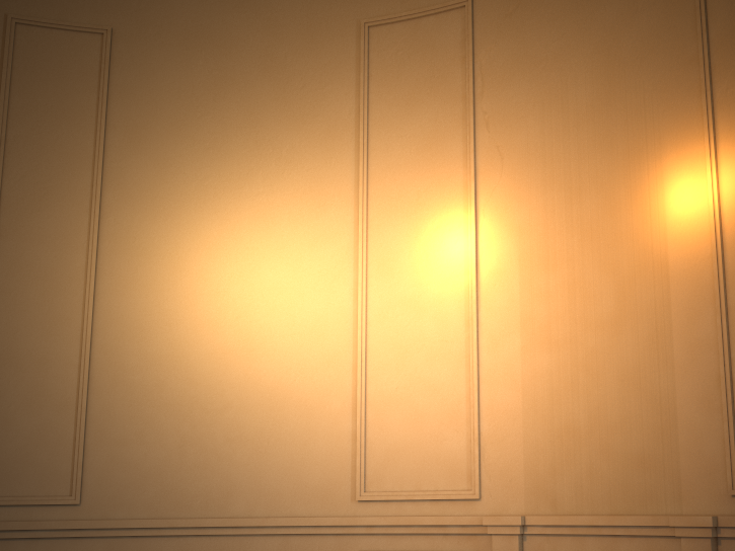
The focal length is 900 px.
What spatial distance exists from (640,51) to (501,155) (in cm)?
90

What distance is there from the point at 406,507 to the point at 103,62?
3184mm

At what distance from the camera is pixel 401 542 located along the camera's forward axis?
466cm

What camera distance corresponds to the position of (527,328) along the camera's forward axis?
4.55m

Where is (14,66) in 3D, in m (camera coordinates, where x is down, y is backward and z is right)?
(-1.20, -5.55, -2.03)

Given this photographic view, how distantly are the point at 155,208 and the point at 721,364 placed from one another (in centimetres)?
333

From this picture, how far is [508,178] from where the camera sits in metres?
4.80

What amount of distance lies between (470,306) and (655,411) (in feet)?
3.89

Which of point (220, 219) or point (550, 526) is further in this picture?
point (220, 219)

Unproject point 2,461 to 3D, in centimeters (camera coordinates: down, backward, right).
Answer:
(100, -501, -195)

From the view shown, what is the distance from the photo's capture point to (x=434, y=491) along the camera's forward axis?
15.2ft

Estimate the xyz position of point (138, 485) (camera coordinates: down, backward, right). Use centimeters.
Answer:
(116, -505, -125)

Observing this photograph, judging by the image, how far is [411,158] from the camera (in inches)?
203

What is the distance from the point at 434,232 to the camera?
4.99 m

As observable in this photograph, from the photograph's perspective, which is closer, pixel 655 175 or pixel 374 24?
pixel 655 175

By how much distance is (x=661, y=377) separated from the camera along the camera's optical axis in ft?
13.0

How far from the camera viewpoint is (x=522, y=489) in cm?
438

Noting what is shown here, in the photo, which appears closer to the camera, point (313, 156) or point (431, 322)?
point (431, 322)

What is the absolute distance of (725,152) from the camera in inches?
153

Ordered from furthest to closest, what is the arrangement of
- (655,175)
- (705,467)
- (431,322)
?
(431,322)
(655,175)
(705,467)

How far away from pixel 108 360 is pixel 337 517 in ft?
5.14

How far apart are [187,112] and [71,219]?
0.92 meters

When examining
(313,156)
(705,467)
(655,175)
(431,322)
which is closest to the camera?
(705,467)
